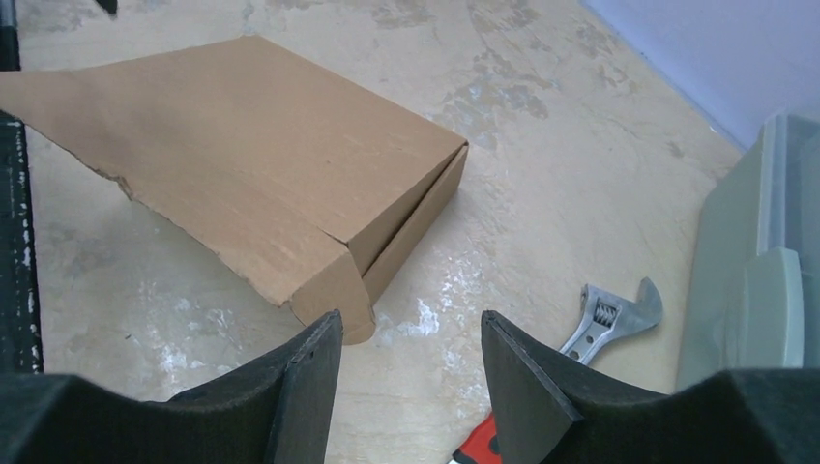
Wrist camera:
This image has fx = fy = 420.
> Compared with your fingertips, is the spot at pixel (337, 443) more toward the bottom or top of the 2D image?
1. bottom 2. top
1
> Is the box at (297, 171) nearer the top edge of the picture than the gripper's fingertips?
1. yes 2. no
1
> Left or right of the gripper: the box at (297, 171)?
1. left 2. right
1
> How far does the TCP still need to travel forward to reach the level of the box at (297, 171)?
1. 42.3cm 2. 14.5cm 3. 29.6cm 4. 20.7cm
2
